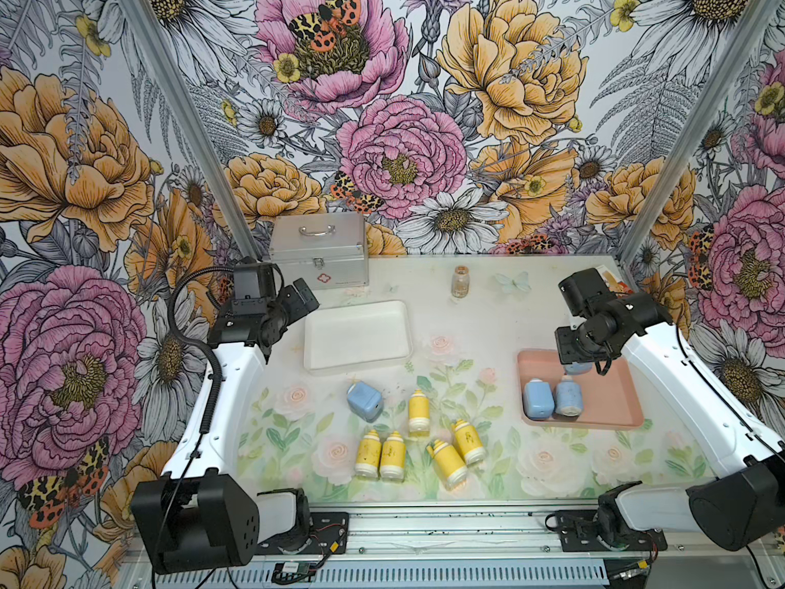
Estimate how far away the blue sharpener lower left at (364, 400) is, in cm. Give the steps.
Edge pixels: (347, 387), (382, 413)
Physical span ≈ 9.7 cm
Apparent span = √((382 − 347)² + (413 − 387)²) = 44 px
Focal length ≈ 390 px
Depth = focal length × physical span / apparent span = 390 × 9.7 / 44 = 86.0 cm
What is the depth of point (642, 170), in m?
1.050
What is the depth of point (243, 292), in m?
0.601
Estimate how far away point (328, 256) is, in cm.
107.1
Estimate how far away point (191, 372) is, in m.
0.942
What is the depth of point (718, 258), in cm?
88.7
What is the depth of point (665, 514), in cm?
55.4
